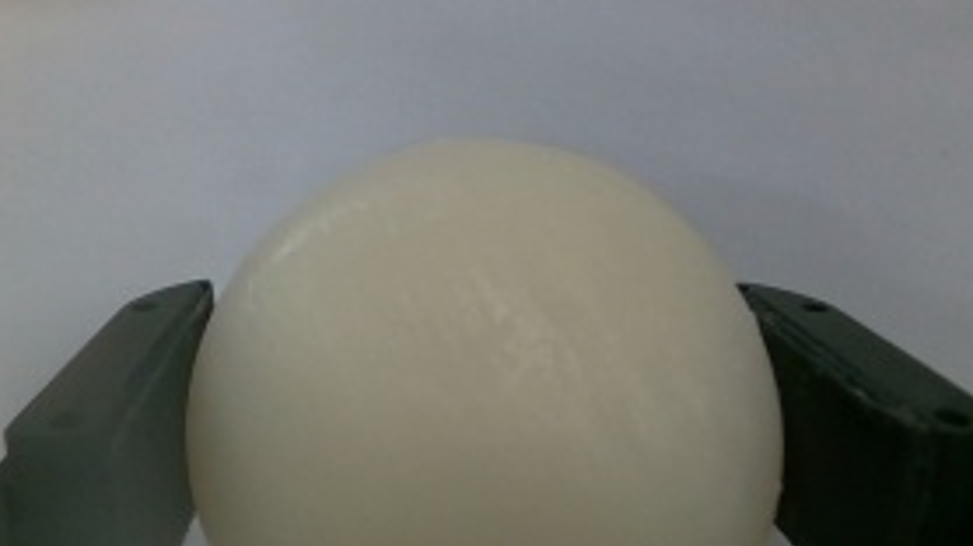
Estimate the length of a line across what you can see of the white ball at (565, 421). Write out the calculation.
Real size ≈ 5.9 cm
Endpoints: (190, 421), (778, 421)
Size in the image = 778 - 190 = 588 px
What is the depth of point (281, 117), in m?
0.160
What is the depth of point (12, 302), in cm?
15.3
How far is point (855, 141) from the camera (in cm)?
14.1
